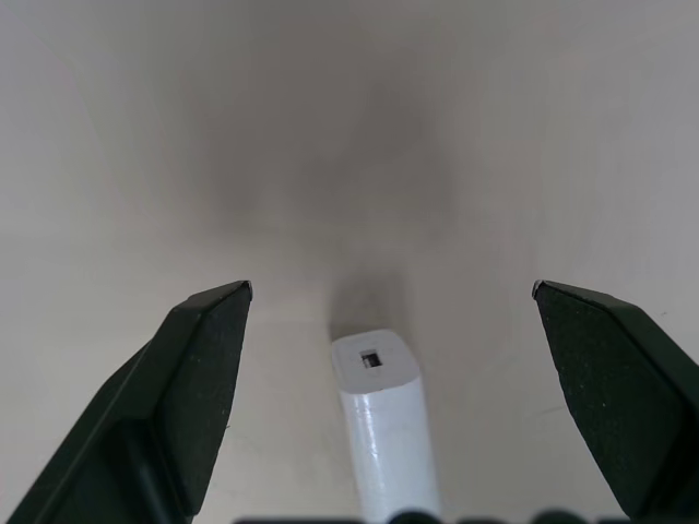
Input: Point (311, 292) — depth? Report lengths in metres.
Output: 0.140 m.
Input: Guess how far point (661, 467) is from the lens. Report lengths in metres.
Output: 0.063 m.
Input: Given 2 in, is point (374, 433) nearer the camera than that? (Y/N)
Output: N.
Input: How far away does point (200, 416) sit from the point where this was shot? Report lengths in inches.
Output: 2.8 in.
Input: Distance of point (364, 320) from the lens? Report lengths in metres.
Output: 0.144 m.
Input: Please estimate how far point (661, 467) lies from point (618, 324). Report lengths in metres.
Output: 0.022 m.
